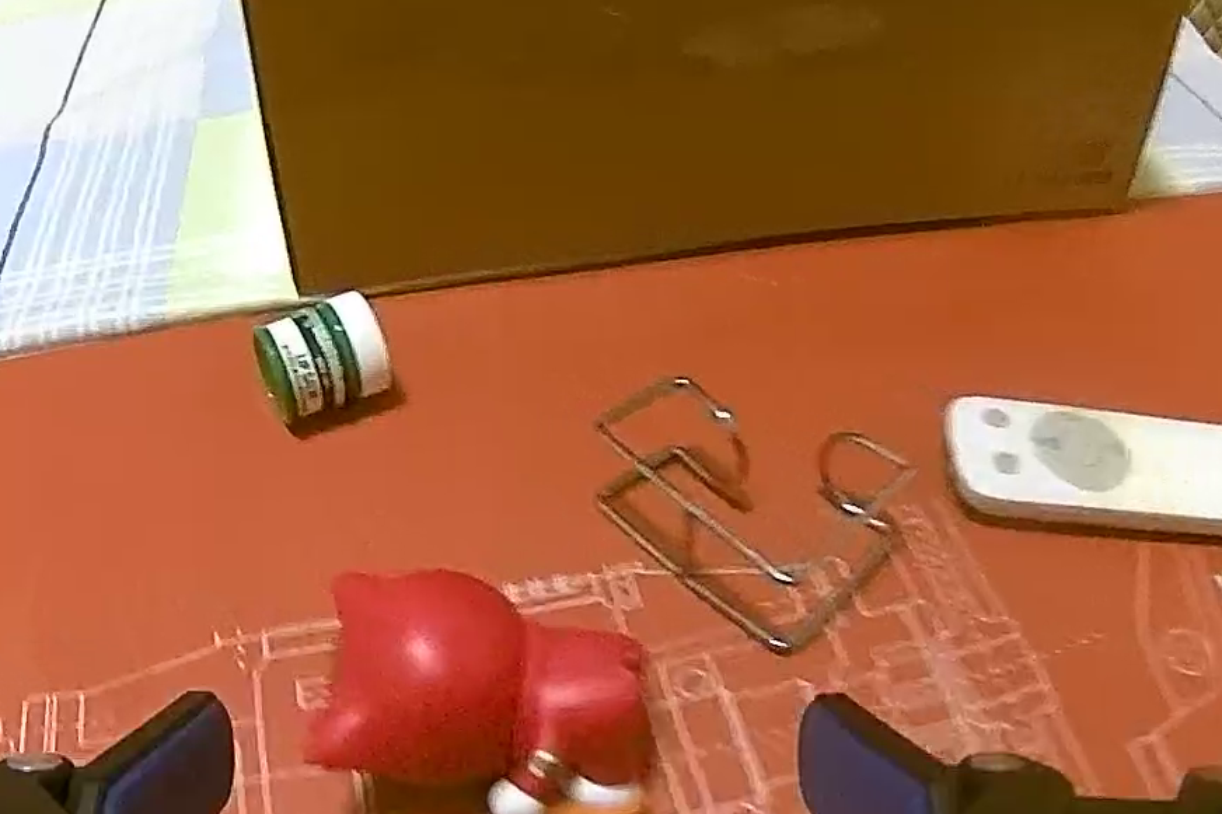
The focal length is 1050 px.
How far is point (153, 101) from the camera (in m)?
0.443
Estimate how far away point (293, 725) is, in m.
0.233
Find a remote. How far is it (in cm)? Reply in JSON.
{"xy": [1109, 470], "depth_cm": 26.2}
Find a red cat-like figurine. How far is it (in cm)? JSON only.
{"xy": [447, 685], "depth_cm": 19.7}
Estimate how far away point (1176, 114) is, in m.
0.440
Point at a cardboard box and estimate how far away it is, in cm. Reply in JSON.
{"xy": [557, 21], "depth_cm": 28.1}
